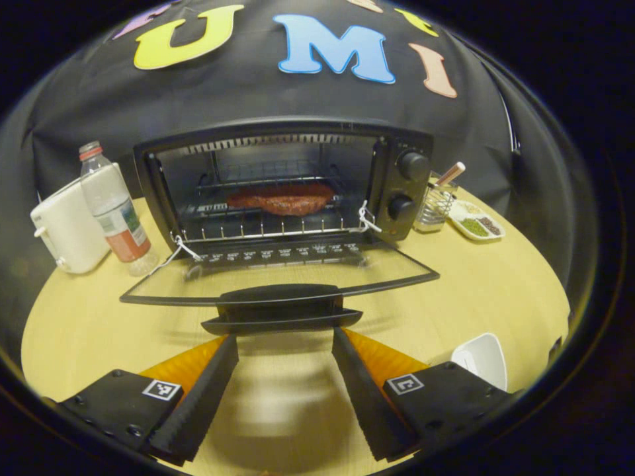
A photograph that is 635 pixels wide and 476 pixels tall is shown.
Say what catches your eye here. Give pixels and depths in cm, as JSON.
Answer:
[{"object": "oven door handle", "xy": [280, 307], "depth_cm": 12.8}]

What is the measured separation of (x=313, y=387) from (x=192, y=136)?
11.88 inches

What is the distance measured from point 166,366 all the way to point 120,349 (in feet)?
0.583

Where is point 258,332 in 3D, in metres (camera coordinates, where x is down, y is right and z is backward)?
(0.070, -0.036, -0.121)

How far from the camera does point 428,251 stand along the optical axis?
33.0cm

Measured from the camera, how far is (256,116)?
0.450 m

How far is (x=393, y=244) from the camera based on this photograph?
13.33 inches

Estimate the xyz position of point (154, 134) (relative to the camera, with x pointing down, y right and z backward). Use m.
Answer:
(-0.332, -0.420, -0.380)

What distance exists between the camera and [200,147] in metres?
0.180

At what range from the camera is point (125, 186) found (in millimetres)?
190

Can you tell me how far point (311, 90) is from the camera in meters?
0.436

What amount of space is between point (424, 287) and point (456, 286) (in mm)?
64

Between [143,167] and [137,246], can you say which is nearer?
[143,167]

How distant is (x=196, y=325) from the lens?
191mm

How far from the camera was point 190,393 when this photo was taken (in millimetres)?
54

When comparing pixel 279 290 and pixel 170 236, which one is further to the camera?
pixel 170 236

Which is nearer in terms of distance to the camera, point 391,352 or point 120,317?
point 391,352

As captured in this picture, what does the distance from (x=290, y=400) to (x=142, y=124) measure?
2.350 feet
